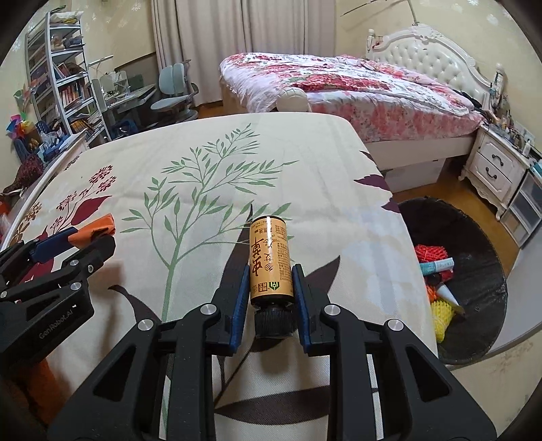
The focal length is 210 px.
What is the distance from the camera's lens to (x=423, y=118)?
71.2 centimetres

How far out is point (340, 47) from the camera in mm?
2280

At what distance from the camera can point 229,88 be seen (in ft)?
3.434

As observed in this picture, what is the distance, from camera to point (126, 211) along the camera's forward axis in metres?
0.200

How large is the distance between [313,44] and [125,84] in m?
2.629

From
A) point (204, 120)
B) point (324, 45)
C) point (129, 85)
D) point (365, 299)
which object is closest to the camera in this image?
point (365, 299)

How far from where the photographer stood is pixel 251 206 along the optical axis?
0.193m

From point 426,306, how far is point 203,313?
161mm

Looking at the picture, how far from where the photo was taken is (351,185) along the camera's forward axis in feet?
0.695

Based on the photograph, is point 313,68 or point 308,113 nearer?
point 308,113

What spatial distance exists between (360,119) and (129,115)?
2511mm

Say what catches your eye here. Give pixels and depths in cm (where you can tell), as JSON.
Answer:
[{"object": "black trash bin", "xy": [484, 271]}, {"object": "black cap", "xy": [274, 323], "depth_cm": 9.4}, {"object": "white nightstand", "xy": [495, 170]}, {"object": "bedspread", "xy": [305, 163], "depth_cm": 24.1}]

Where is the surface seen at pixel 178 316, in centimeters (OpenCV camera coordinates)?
(-6.4, 6.7, 12.3)

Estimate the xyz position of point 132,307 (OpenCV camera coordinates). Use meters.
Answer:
(-0.107, 0.068, 0.124)

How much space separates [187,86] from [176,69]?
0.266 metres

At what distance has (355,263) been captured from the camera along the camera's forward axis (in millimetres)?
150

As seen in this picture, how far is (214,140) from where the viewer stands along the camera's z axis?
29.8 cm

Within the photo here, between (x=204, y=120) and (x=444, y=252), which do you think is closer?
(x=444, y=252)
